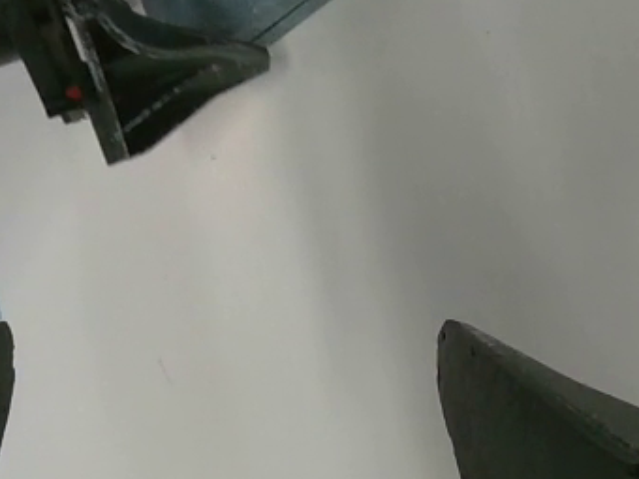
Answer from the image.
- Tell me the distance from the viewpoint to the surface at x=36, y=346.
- 48.4 cm
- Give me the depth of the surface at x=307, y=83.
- 36.0 cm
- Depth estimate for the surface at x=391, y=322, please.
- 34.5 cm
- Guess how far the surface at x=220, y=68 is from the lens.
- 31.8 cm
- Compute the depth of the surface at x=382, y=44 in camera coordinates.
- 33.9 cm
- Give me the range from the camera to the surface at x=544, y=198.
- 30.7 cm
